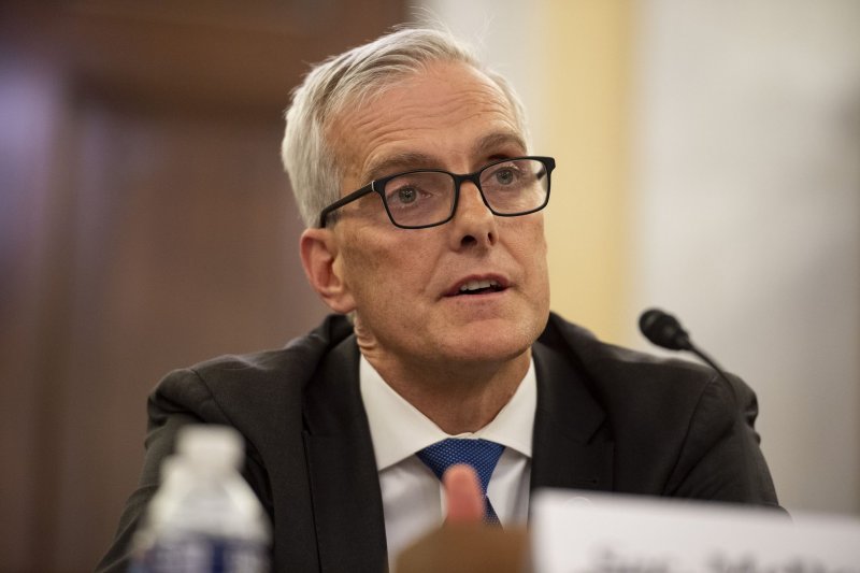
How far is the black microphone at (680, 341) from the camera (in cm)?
259.2
